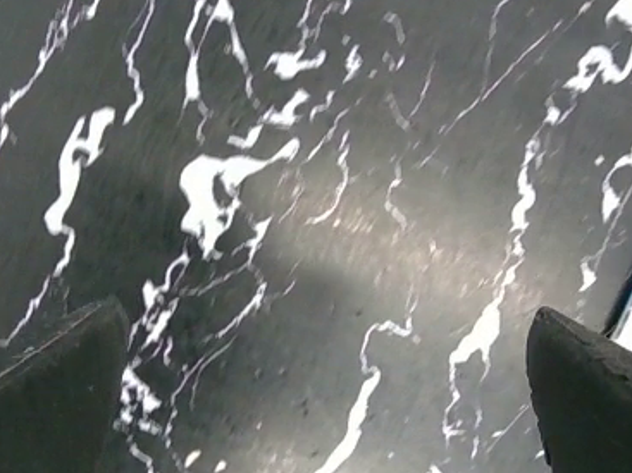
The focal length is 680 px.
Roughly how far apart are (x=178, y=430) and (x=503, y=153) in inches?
6.88

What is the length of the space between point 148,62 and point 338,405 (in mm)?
157

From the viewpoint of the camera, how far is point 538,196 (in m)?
0.284

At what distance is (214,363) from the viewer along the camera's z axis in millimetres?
271

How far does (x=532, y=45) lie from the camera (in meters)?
0.283

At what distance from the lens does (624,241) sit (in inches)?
11.31

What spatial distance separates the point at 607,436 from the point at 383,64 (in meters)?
0.202

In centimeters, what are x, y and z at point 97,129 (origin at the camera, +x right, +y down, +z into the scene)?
(-8.6, -4.2, 26.7)

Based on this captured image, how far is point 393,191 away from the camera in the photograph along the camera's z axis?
0.912 feet

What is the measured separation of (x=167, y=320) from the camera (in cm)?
26.9

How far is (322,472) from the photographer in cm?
27.5

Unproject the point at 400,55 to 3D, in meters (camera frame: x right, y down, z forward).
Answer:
(0.035, -0.075, 0.278)

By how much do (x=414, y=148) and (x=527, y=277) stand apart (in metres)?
0.073

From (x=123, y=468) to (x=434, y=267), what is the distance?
0.148 m

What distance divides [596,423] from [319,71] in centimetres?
19.8

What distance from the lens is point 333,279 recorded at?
0.904ft

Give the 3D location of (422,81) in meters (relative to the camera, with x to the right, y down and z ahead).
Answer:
(0.044, -0.064, 0.279)

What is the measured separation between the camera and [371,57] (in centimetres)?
27.7
